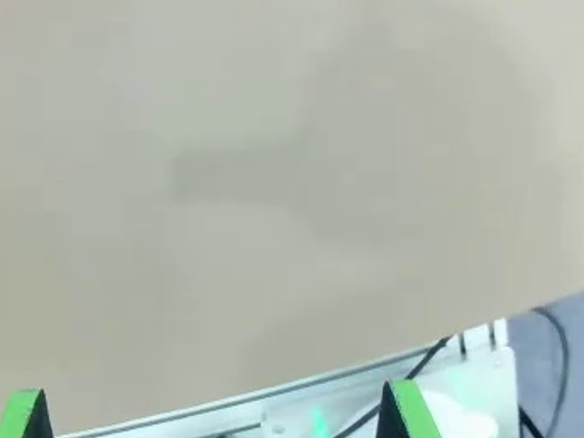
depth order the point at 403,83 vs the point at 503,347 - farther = point at 503,347
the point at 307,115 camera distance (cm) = 33.2
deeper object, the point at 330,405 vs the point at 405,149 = point at 330,405
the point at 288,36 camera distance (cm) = 31.8
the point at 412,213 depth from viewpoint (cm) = 35.6
